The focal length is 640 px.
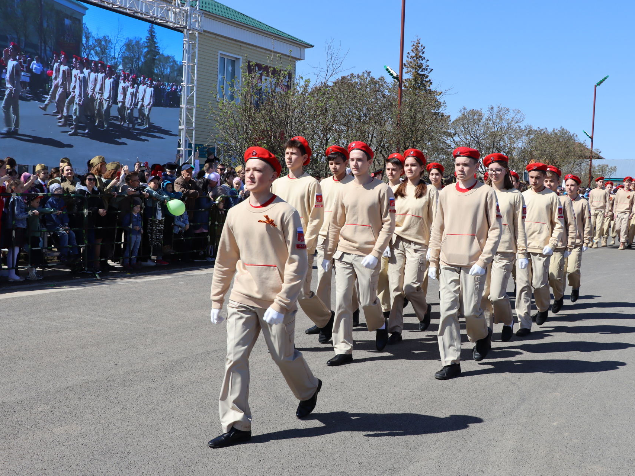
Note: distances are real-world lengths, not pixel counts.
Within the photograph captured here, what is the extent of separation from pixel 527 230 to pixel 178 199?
659cm

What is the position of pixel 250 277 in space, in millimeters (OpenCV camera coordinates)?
(-448, 262, 4276)

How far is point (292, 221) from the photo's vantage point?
4214mm

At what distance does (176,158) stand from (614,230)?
52.3 feet

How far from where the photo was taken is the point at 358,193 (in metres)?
6.50

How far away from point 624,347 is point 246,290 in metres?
4.99

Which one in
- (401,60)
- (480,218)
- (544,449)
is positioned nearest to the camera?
(544,449)

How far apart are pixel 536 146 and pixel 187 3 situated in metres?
27.7

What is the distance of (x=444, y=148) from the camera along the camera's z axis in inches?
1471

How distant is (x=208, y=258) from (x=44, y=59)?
982cm

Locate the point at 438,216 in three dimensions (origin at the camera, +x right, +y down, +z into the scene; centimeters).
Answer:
(119, -21, 628)

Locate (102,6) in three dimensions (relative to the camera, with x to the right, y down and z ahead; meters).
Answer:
(-6.59, -7.10, 19.67)

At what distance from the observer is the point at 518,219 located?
7173mm

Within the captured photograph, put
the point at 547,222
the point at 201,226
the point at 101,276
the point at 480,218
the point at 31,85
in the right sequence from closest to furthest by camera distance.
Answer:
1. the point at 480,218
2. the point at 547,222
3. the point at 101,276
4. the point at 201,226
5. the point at 31,85

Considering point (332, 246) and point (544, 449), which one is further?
point (332, 246)

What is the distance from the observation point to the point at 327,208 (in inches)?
265

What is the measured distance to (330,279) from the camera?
21.9 feet

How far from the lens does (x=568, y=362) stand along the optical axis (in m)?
6.42

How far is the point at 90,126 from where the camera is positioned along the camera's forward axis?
20.6 m

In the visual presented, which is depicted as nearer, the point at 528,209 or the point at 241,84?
the point at 528,209

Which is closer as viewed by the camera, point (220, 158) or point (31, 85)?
point (31, 85)

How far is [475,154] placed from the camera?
237 inches

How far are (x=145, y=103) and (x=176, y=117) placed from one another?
153 cm
